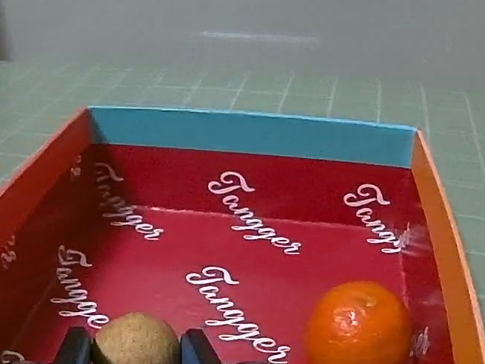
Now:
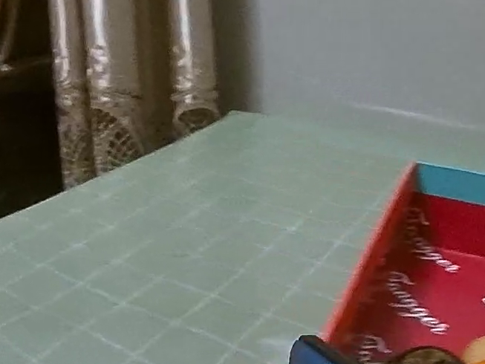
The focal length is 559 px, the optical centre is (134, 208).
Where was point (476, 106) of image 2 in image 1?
[238, 16]
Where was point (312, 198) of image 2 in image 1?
[10, 160]
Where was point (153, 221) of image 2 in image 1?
out of view
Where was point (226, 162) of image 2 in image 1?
out of view
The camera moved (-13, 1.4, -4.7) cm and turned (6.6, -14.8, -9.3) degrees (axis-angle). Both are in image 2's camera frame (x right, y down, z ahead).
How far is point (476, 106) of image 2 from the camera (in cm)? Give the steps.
In image 1: (238, 16)
Lens distortion: too large to triangulate
Depth by eye ≈ 54.7 cm
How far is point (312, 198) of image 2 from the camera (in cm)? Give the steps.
In image 1: (10, 160)
Lens distortion: too large to triangulate
Depth by eye ≈ 44.8 cm
